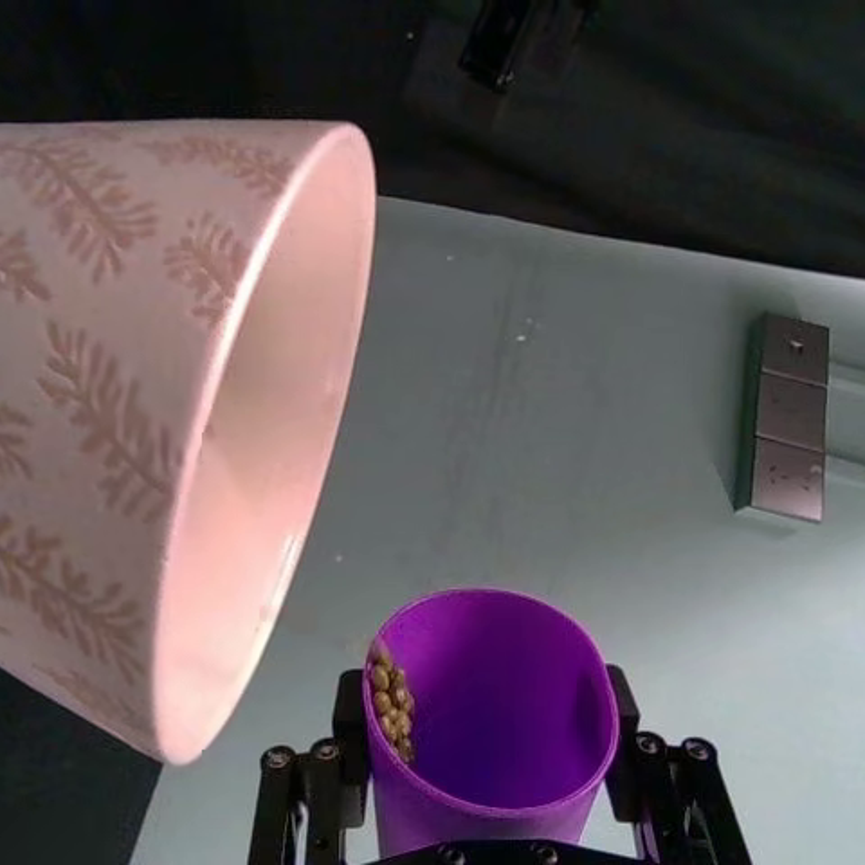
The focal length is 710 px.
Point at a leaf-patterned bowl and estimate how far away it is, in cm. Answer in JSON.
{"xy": [74, 415], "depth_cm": 9.1}
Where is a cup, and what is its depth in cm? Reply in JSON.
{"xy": [487, 723], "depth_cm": 16.3}
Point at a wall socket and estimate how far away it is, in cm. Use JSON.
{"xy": [784, 420], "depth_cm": 85.3}
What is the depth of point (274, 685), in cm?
72.2
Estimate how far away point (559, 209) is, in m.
0.849
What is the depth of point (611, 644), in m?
0.767
